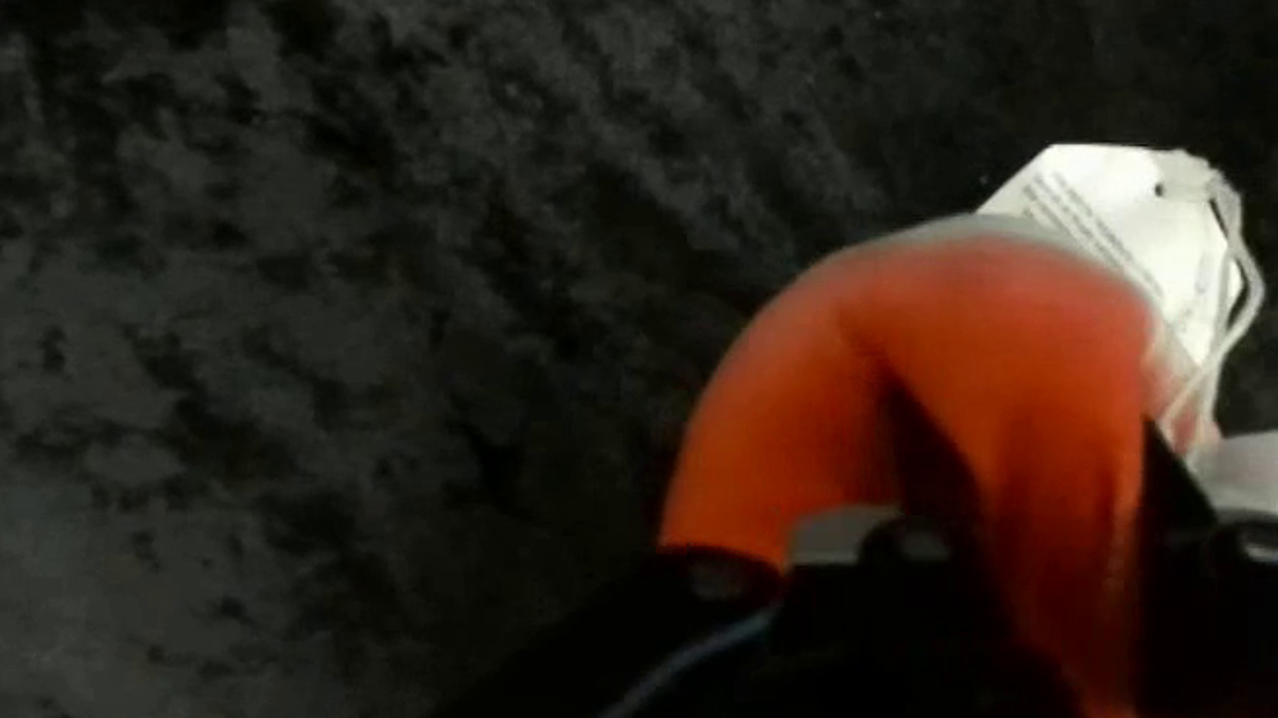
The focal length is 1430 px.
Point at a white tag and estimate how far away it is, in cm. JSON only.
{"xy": [1122, 211], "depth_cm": 20.1}
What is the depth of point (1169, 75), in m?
0.201
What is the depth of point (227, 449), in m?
0.198
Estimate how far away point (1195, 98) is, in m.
0.202
